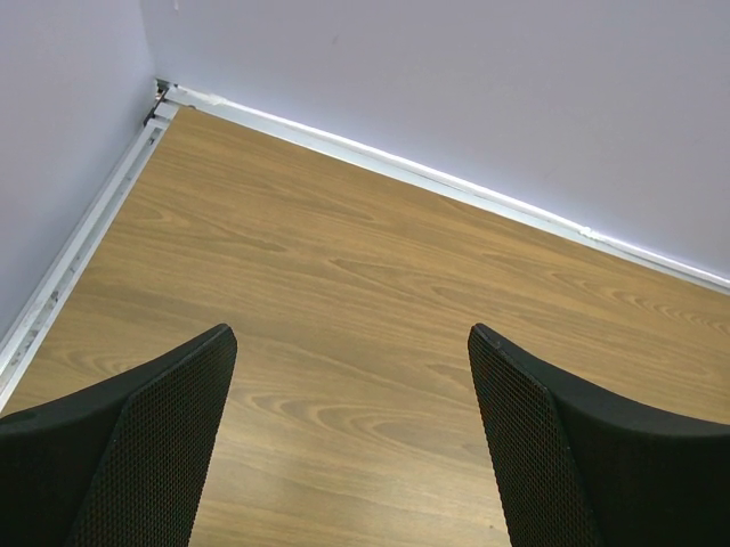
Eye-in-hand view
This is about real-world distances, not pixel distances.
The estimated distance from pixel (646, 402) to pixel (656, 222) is 246 mm.
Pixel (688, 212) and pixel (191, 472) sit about 671 mm from each other.
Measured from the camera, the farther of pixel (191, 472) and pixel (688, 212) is pixel (688, 212).
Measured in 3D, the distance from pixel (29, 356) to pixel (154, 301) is 112 mm.
